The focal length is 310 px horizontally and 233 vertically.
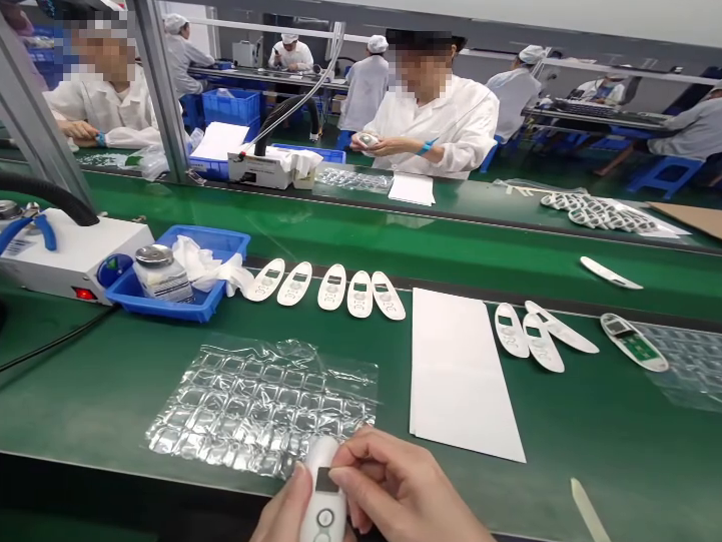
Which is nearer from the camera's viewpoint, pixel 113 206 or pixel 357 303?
pixel 357 303

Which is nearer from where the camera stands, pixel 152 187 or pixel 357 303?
pixel 357 303

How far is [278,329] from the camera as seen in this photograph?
444 millimetres

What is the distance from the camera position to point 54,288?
375 millimetres

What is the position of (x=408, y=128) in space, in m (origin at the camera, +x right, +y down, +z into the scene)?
(0.153, -0.633, 1.025)

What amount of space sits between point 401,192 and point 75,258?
801mm

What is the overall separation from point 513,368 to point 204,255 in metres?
0.517

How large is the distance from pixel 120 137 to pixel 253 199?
540 millimetres

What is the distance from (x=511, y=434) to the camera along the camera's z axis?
0.401 metres

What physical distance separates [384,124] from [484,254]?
2.428ft

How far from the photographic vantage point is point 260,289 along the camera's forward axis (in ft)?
1.594

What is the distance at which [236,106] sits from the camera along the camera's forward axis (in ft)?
8.352

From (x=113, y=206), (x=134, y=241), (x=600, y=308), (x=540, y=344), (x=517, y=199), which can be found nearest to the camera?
(x=134, y=241)

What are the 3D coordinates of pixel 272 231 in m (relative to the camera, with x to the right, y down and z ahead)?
(-0.315, -0.185, 1.051)

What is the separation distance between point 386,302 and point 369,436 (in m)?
0.278

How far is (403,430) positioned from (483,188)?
1.082 meters

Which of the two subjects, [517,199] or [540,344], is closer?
[540,344]

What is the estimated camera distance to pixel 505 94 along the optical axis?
274.0 cm

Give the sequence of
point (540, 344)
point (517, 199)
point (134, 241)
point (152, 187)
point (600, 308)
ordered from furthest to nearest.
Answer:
point (517, 199) > point (152, 187) > point (600, 308) > point (540, 344) > point (134, 241)

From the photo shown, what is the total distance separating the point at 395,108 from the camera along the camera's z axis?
105.1cm

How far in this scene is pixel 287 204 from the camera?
0.869 m

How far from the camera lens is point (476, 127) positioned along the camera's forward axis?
3.197 feet

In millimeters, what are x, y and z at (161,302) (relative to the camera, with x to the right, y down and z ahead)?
(-261, 55, 379)
